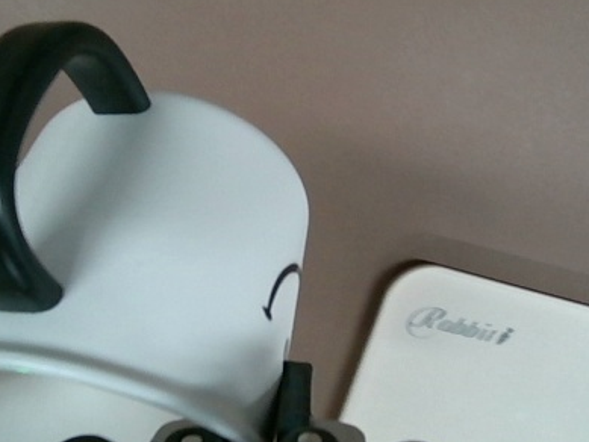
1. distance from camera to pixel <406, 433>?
482mm.
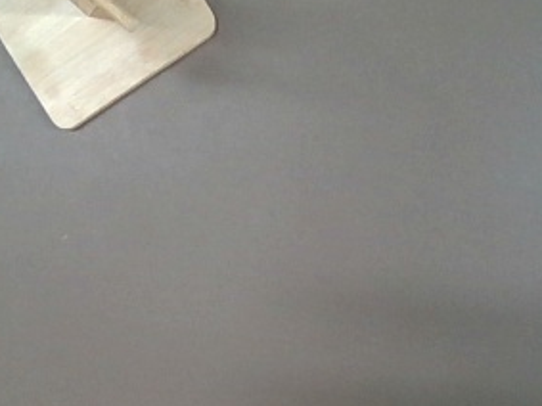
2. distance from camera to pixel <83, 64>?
626mm.
